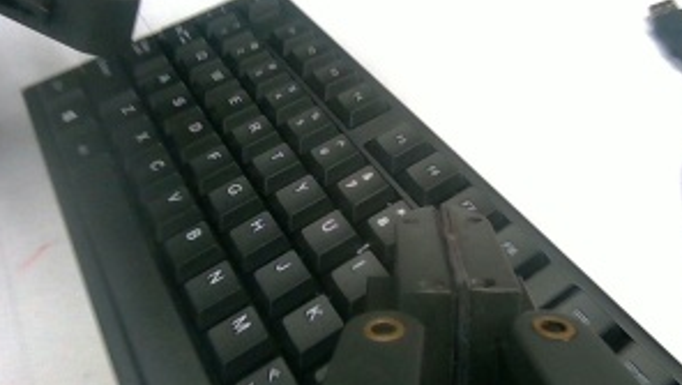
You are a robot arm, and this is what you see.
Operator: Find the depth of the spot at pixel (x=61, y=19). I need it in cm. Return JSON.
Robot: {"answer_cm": 15}
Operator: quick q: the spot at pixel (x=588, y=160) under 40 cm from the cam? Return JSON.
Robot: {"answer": true}
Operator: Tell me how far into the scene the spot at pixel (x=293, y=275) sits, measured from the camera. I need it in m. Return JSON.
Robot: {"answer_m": 0.15}
